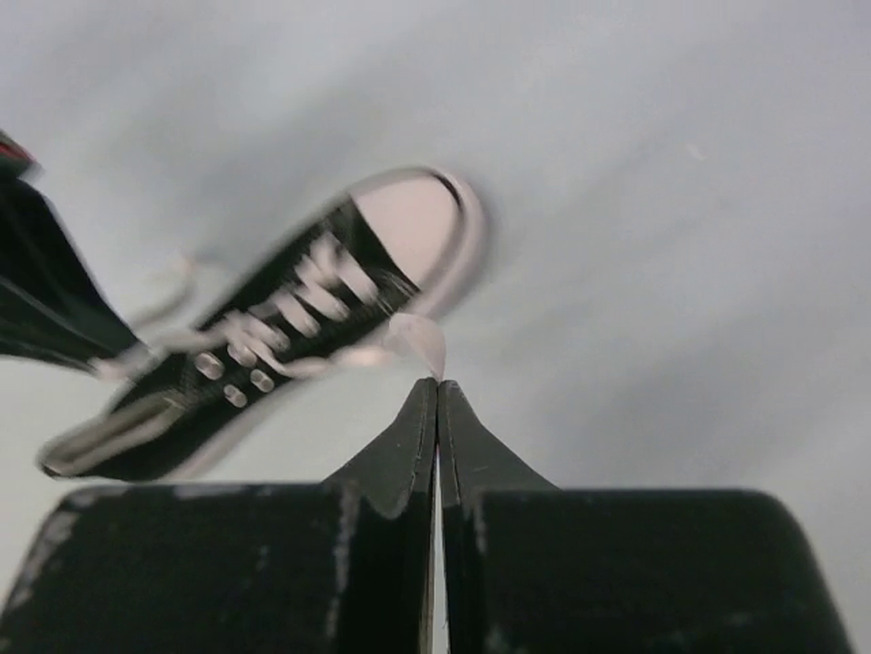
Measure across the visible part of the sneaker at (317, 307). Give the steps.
Real span ≈ 24.4 cm
Endpoints: (66, 478), (476, 200)
Apparent span = √((476 - 66)² + (478 - 200)²) = 495 px
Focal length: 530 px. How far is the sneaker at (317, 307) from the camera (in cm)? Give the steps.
Distance = focal length · real span / apparent span = 530 · 24.4 / 495 = 26.1 cm
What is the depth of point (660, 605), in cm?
3.0
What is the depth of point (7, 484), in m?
0.337
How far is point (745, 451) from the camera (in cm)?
26.9
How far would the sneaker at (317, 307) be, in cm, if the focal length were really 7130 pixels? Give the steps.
Distance = focal length · real span / apparent span = 7130 · 24.4 / 495 = 351.5 cm
